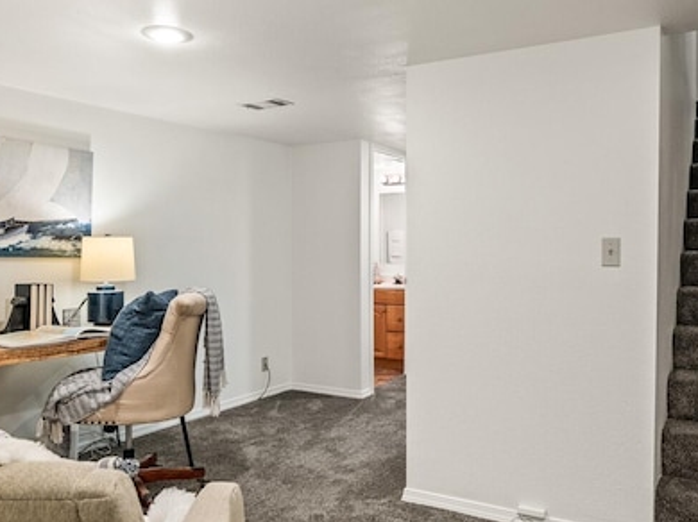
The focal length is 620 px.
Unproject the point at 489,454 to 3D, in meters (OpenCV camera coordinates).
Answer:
(0.66, 0.90, 2.84)

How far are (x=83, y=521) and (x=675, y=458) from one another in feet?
8.32

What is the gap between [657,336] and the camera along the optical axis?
8.07ft

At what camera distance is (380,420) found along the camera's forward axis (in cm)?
443

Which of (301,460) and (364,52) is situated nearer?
(364,52)

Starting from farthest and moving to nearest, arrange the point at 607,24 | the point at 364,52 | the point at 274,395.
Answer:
the point at 274,395, the point at 364,52, the point at 607,24

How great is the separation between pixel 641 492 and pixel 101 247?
3.14 m

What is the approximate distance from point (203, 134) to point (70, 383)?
7.23 ft

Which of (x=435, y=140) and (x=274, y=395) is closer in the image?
(x=435, y=140)

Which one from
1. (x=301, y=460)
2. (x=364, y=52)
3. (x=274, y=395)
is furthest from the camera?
(x=274, y=395)

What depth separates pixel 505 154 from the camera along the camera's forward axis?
2.76 m

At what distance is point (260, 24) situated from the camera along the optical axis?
8.13ft

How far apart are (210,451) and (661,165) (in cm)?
299

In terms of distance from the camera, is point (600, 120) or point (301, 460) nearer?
point (600, 120)

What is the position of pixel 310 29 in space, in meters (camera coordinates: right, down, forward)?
(-0.15, -0.95, 2.52)

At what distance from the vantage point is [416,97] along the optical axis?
3.01 m

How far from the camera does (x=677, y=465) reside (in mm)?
2670

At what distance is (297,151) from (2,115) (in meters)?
2.37

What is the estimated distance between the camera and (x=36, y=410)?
3.81 m

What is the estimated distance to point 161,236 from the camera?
4459mm

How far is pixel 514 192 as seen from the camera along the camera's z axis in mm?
2741

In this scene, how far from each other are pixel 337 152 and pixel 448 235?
8.12 ft

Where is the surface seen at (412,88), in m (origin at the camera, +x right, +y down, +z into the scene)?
(0.32, -0.86, 3.02)
